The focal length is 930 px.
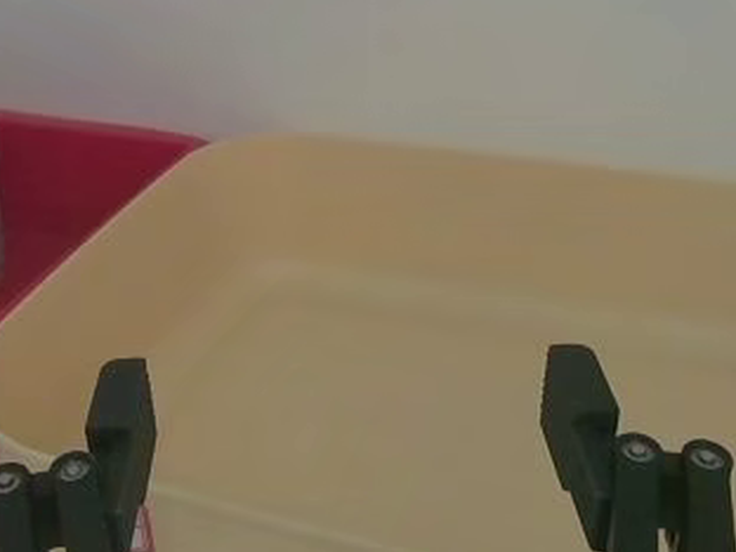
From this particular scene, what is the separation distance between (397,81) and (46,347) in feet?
0.67

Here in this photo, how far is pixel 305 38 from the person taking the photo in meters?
0.43

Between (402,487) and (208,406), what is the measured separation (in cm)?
9.2

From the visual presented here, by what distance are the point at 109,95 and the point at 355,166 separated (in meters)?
0.14

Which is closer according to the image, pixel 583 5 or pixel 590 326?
pixel 583 5

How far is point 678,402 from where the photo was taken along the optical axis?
15.58 inches

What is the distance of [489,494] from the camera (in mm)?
353

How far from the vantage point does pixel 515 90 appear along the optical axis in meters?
0.42

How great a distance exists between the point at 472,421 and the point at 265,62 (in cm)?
19.7

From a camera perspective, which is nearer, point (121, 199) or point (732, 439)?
point (732, 439)

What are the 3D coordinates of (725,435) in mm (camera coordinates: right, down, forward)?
(141, 62, 380)

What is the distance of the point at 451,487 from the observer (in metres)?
0.36

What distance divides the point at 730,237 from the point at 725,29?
0.09 meters

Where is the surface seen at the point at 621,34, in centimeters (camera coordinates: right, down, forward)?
(10.7, -10.3, 39.3)

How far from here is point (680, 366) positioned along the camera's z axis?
1.364 ft

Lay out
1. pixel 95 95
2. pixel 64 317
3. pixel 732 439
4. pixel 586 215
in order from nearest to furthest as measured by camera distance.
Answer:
1. pixel 64 317
2. pixel 732 439
3. pixel 586 215
4. pixel 95 95

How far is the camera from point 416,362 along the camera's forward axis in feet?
1.38

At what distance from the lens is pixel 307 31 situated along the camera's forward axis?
0.43 m

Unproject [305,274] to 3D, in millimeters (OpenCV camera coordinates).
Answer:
(-32, -1, 476)

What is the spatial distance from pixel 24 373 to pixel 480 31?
0.785 ft

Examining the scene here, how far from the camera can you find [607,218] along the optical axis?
0.42 metres

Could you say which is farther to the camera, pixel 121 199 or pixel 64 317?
pixel 121 199

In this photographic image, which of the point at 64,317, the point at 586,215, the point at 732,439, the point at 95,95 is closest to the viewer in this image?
the point at 64,317
